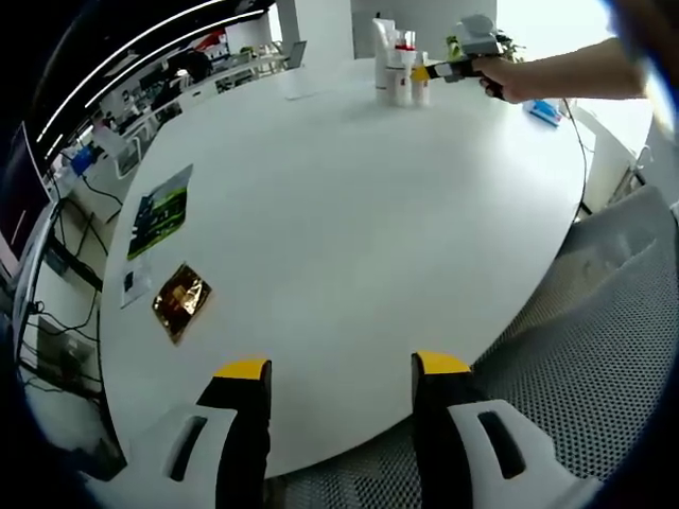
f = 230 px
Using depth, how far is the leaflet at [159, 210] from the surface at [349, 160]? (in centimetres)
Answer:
The distance is about 27.7 cm.
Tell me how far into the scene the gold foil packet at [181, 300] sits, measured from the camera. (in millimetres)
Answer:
Depth: 163 mm.
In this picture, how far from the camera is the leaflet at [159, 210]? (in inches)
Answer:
About 9.4 in from the camera.
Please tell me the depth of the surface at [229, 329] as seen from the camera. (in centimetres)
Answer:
14.8 cm.
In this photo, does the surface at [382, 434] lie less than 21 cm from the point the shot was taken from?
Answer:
Yep
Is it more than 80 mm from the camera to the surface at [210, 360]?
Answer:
Yep
